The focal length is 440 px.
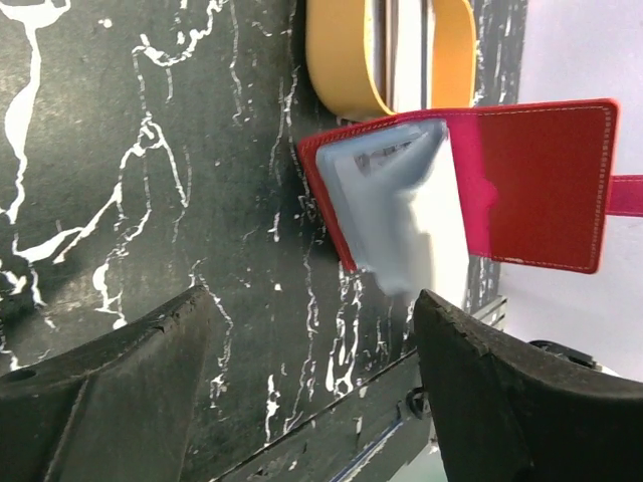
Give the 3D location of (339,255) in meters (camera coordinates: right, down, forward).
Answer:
(0.012, 0.010, 0.297)

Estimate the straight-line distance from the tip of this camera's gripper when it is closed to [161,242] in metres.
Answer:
0.074

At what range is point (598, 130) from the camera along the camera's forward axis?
0.625 feet

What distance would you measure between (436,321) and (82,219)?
0.126 meters

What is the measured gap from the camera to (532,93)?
0.731 m

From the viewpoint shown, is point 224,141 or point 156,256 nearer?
point 156,256

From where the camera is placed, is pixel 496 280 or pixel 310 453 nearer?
pixel 310 453

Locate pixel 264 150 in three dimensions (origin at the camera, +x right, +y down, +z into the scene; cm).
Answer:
(-3.0, -4.8, 22.9)

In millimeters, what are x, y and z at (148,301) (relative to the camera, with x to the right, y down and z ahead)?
(-72, 25, 180)

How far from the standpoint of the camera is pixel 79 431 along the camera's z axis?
6.8cm

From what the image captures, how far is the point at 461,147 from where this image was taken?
8.81 inches

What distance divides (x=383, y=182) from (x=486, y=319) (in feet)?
1.858

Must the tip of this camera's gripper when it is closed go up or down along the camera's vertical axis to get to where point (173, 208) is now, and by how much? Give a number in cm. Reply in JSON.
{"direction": "up", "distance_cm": 3.3}

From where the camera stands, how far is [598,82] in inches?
26.65

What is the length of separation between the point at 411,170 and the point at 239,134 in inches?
3.43

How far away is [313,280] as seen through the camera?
280 mm

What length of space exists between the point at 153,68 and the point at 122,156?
1.48 inches

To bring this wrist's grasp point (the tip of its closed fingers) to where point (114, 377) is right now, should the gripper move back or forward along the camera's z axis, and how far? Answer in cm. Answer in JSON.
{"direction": "back", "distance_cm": 6.9}

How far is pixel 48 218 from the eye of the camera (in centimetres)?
14.4

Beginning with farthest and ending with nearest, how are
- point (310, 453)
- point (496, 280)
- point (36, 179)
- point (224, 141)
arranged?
point (496, 280) > point (310, 453) > point (224, 141) > point (36, 179)

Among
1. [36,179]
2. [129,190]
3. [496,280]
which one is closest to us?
[36,179]

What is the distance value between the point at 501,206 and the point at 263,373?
16.2 centimetres

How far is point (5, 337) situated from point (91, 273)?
0.034 m

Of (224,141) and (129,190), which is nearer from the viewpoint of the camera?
(129,190)

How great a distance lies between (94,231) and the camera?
158mm

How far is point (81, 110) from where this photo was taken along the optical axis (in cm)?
15.0

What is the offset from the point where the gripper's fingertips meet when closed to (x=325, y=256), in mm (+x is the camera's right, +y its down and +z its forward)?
(6, -9, 138)
